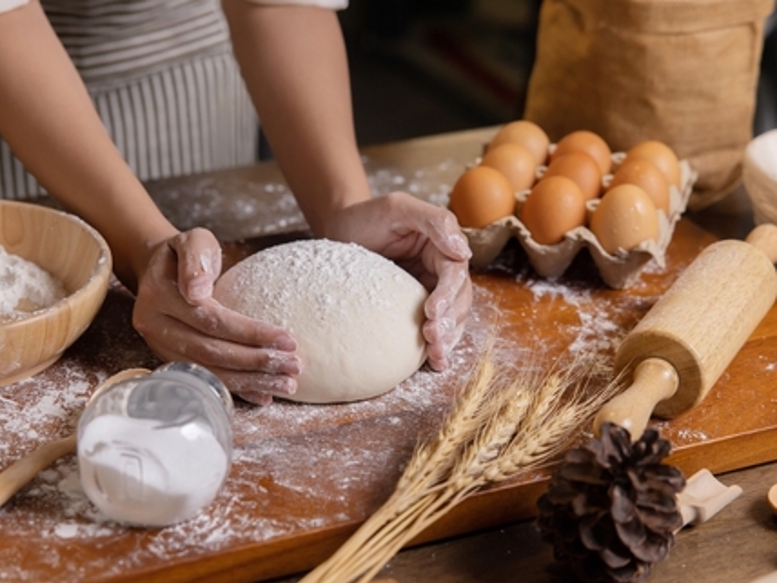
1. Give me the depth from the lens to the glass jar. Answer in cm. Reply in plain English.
Around 93.5 cm.
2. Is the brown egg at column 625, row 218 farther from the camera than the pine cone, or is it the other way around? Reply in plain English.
It's the brown egg.
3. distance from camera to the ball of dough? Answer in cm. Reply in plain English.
Roughly 109.4 cm from the viewpoint.
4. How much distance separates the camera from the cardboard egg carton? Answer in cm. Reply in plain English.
That's 123.2 cm.
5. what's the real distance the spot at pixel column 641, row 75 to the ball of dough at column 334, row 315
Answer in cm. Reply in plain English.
Around 43.2 cm.
